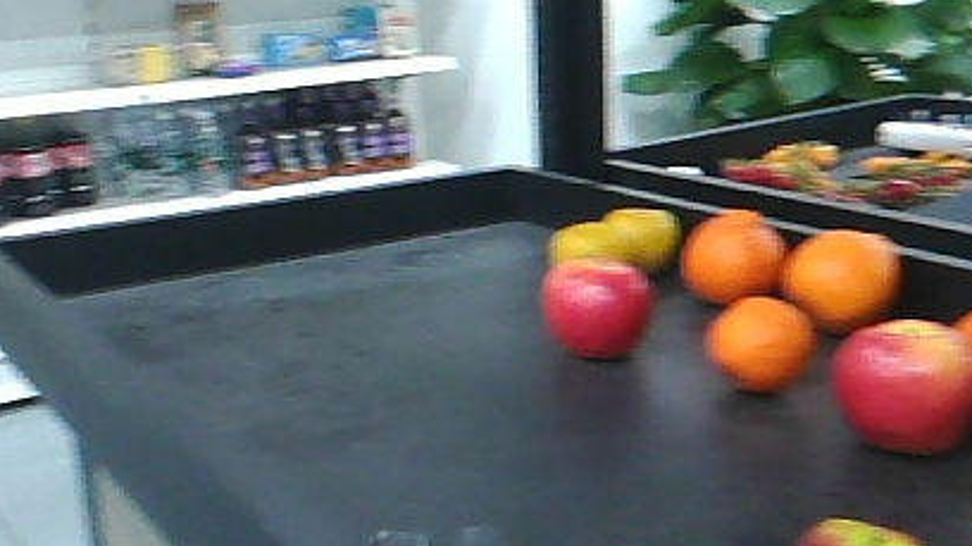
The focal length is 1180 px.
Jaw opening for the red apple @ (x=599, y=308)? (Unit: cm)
It's about 9.4 cm across.
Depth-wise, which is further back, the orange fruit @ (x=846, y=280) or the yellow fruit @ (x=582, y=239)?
The yellow fruit, it's more distant.
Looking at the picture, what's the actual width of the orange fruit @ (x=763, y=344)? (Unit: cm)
The orange fruit @ (x=763, y=344): about 7.5 cm.
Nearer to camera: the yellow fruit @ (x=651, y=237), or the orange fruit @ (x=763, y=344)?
Looks like the orange fruit.
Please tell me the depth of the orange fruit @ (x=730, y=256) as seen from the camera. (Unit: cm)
The depth is 115.2 cm.
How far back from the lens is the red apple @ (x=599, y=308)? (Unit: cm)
Roughly 101.4 cm.
